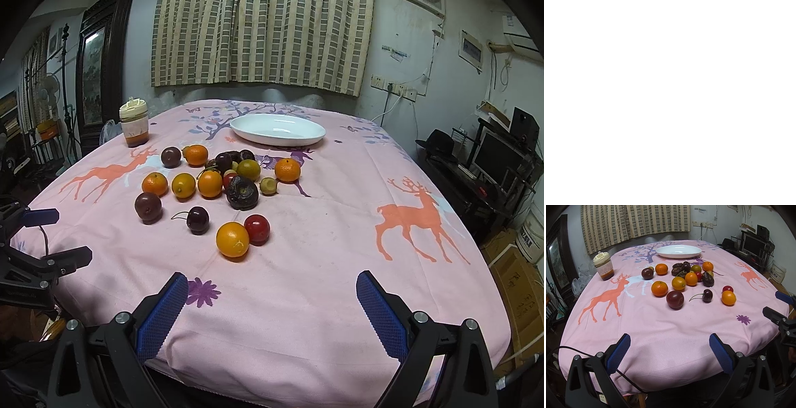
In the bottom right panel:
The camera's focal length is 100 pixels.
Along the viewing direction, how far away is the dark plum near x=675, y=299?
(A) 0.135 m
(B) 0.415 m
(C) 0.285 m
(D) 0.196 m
D
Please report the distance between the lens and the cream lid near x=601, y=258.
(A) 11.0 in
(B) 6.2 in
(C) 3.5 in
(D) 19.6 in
A
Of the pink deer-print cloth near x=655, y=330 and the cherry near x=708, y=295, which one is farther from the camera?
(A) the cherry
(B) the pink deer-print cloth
A
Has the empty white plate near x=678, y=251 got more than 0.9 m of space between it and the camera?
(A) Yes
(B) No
B
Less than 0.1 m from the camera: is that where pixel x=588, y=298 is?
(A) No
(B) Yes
A
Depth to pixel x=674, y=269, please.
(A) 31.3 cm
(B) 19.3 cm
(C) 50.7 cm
A
